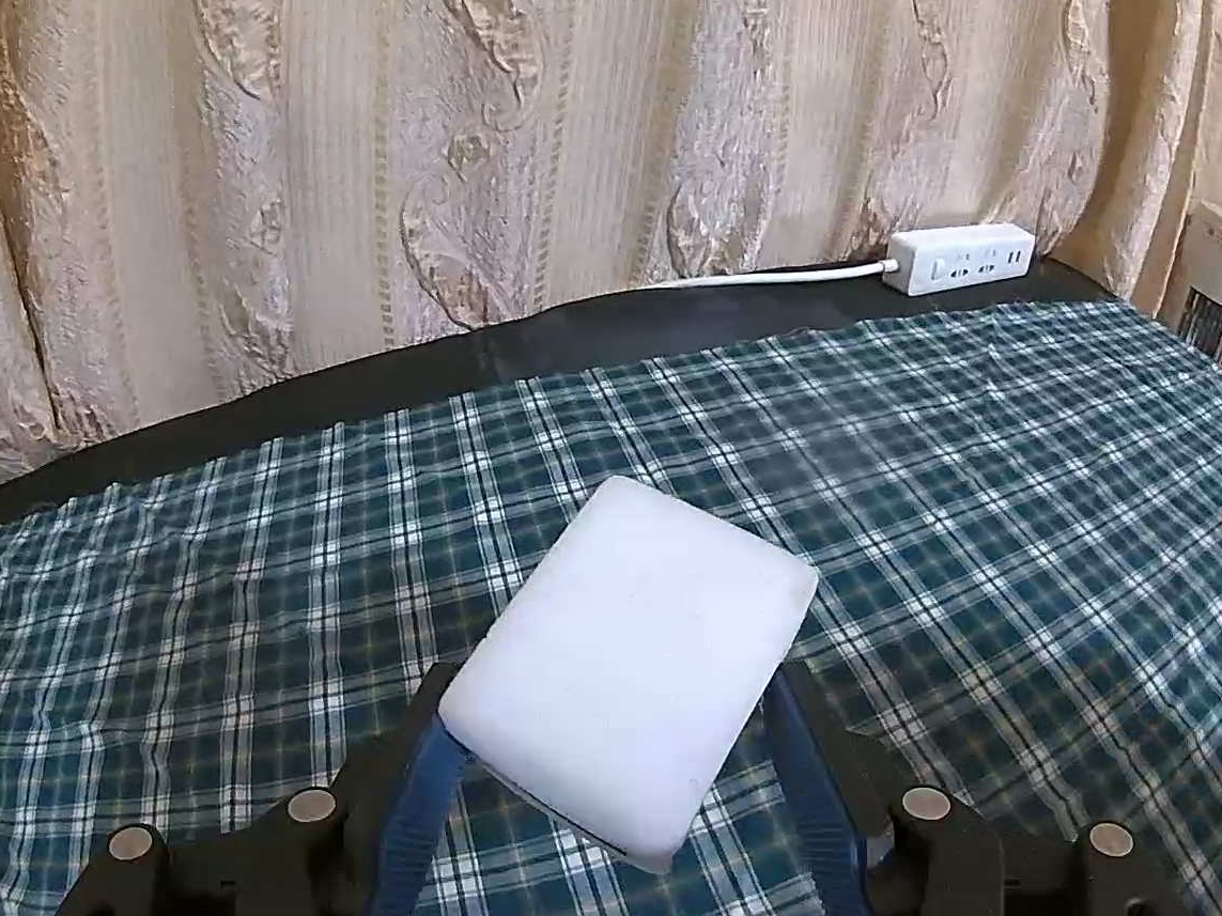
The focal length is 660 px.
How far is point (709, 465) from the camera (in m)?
0.311
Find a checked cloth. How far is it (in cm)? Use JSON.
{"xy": [1061, 531], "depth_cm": 26.8}
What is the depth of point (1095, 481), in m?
0.295
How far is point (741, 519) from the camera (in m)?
0.283
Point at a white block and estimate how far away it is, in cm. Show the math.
Position in the image: (616, 681)
Edges: (513, 598), (743, 725)
Apparent size = sqrt((743 - 513)**2 + (725 - 598)**2) = 263 px
Real size ~ 4.4 cm
Distance = focal length * real size / apparent size = 660 * 4.4 / 263 = 11.0 cm
